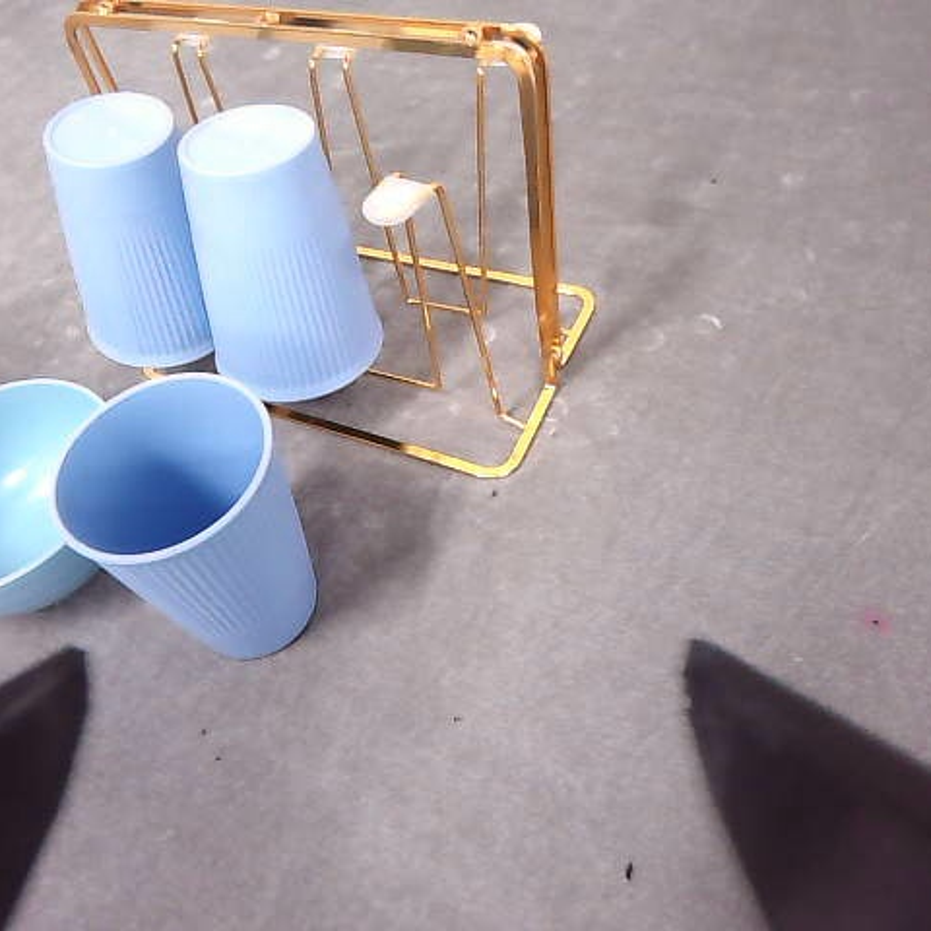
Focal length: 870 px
[request] If you faced the camera, which of your ears, left or right, would be farther from the cup?
A. left
B. right
[reply] A.
[request] Would lifting the cup straight up in the picture leave it on the right side of the image?
A. no
B. yes
[reply] A.
